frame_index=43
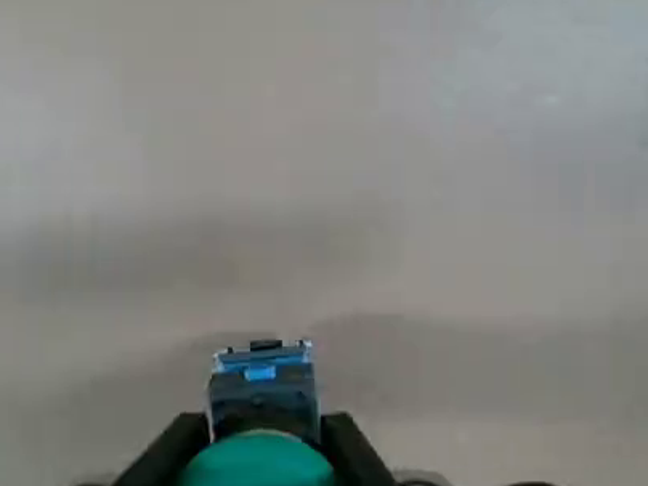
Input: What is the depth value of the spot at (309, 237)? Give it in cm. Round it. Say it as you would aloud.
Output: twenty-four centimetres
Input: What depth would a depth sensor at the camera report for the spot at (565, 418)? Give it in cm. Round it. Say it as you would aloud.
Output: twenty-four centimetres
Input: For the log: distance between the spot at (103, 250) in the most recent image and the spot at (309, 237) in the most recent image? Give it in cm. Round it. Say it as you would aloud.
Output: eight centimetres
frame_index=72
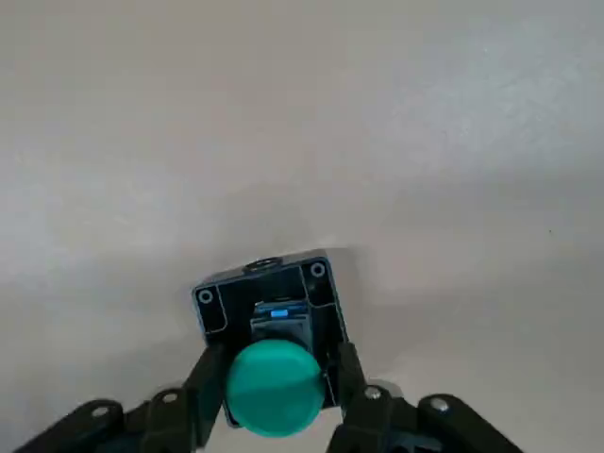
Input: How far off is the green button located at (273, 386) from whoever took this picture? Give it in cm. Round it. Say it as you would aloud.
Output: fifteen centimetres
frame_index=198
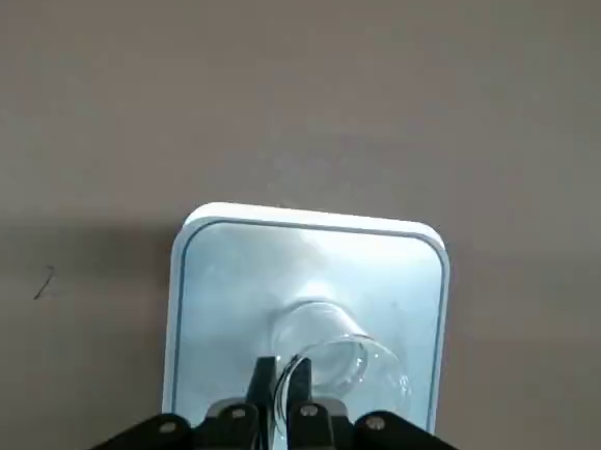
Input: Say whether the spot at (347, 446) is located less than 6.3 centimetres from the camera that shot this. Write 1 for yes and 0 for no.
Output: 0
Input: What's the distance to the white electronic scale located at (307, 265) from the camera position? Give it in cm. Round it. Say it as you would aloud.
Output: twenty centimetres
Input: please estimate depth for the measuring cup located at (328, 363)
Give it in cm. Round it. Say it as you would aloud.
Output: twenty centimetres
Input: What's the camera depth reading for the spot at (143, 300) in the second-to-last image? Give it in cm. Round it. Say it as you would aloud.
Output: twenty-two centimetres
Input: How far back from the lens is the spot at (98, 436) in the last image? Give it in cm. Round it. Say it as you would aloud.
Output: twenty-three centimetres
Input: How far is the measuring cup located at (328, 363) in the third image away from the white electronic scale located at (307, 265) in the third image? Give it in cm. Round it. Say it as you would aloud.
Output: five centimetres
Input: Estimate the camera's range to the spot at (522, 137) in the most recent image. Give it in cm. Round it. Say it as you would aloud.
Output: twenty-five centimetres
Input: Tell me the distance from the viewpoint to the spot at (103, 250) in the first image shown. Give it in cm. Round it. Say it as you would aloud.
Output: twenty-four centimetres
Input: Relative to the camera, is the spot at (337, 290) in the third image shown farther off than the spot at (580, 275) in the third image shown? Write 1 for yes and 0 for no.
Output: 0
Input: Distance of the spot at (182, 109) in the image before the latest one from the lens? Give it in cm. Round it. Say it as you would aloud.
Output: twenty-one centimetres
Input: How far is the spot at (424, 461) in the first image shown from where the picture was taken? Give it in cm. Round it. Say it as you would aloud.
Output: twenty-five centimetres
